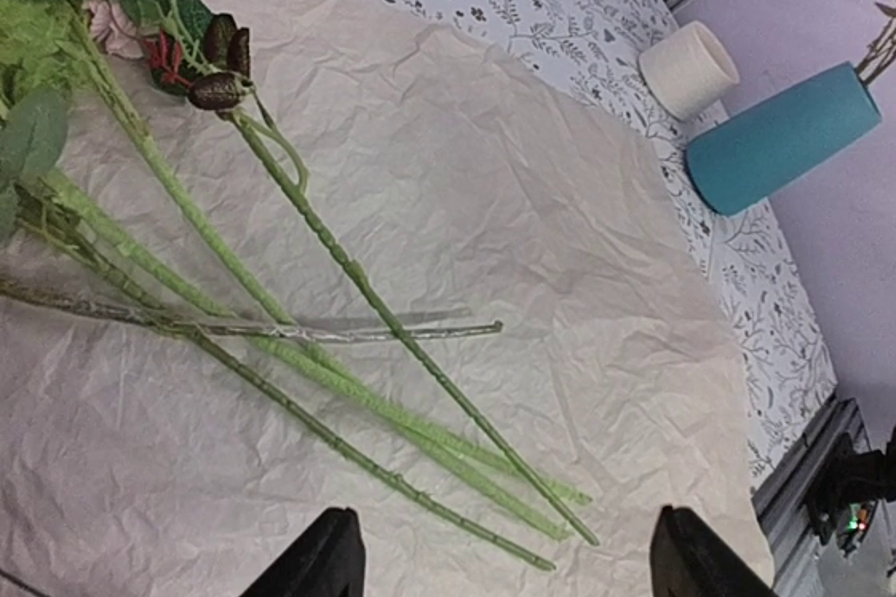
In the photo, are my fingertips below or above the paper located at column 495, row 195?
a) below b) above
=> a) below
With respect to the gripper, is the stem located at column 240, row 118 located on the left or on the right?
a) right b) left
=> b) left
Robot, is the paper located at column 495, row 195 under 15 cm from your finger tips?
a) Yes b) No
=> b) No
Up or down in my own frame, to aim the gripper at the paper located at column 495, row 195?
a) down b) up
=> a) down
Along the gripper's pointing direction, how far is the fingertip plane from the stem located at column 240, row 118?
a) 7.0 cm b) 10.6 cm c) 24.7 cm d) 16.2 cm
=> d) 16.2 cm
